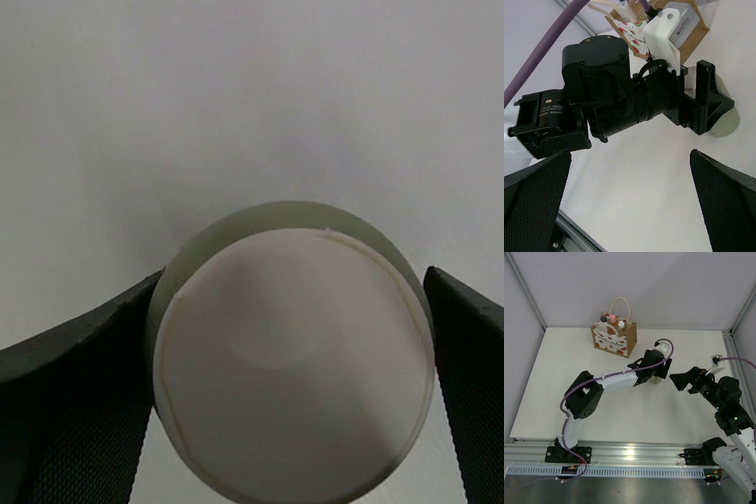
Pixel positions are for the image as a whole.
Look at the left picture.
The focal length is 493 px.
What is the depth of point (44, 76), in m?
0.24
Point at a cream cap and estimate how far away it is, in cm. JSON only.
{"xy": [293, 356], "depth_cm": 9.7}
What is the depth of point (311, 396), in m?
0.10
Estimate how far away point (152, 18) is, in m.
0.25
